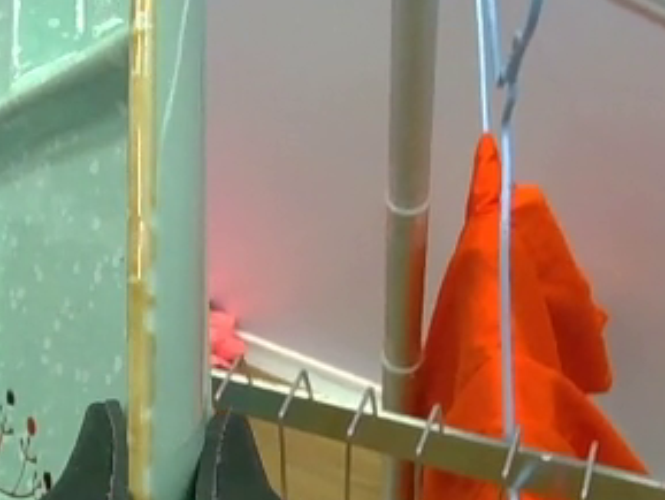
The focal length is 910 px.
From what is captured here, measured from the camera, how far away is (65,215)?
6.89 inches

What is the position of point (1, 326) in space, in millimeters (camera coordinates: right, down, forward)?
(-72, 16, 187)

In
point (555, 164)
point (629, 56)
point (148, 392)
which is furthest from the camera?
point (555, 164)

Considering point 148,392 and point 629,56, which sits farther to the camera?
point 629,56

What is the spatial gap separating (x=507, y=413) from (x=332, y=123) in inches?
12.77

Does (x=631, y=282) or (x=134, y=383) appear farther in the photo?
(x=631, y=282)

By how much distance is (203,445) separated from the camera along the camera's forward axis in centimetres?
11.8

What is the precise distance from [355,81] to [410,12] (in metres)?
0.278

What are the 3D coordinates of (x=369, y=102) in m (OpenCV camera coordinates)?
(0.025, -0.106, 0.675)

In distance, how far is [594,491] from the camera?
366 mm

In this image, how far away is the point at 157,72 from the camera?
11.1 centimetres

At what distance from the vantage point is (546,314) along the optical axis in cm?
52.5

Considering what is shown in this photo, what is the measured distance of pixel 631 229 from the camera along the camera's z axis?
62.9 centimetres

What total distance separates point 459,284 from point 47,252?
0.348m

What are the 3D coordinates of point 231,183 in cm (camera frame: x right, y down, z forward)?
(-9.2, -5.9, 80.7)

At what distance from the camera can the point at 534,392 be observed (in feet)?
1.511

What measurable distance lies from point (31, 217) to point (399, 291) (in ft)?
1.114

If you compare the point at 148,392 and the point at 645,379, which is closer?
the point at 148,392

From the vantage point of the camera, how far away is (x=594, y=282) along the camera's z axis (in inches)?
26.44

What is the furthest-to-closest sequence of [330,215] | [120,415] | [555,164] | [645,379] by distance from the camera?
1. [330,215]
2. [645,379]
3. [555,164]
4. [120,415]

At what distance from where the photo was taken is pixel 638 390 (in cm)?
71.4

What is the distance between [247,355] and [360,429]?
52.3 centimetres

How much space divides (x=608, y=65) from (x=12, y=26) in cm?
45.4
